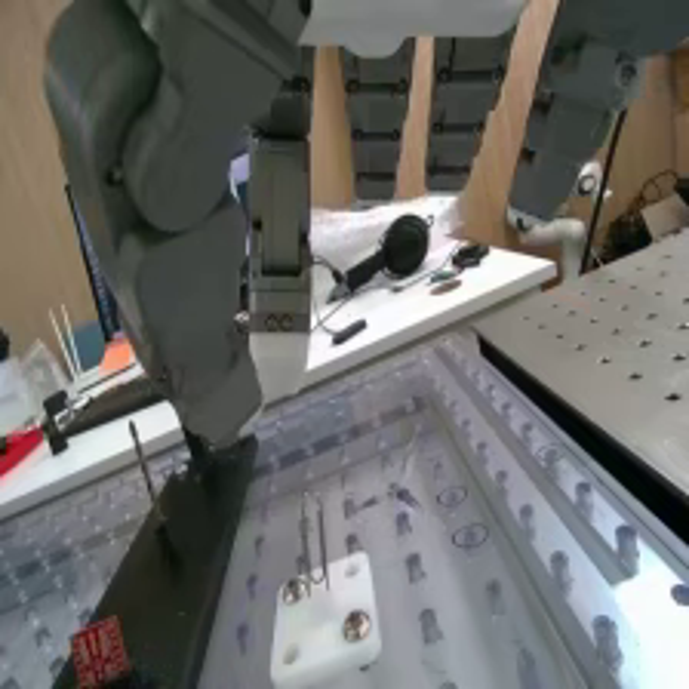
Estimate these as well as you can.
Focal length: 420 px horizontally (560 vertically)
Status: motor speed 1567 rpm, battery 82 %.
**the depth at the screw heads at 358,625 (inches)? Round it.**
Roughly 6 inches.

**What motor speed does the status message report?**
The reported motor speed is 1567 rpm.

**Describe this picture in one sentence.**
Dark grey robot fingers hang over a clear, studded plastic surface holding a small white block with metal pins, with a cluttered white table behind.

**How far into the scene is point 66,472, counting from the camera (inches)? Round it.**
It's about 26 inches away.

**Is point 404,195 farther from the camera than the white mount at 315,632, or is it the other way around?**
Point 404,195 is further.

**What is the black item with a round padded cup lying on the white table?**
A pair of headphones

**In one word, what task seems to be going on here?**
Manipulation

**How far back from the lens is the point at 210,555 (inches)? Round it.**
Roughly 8 inches from the viewpoint.

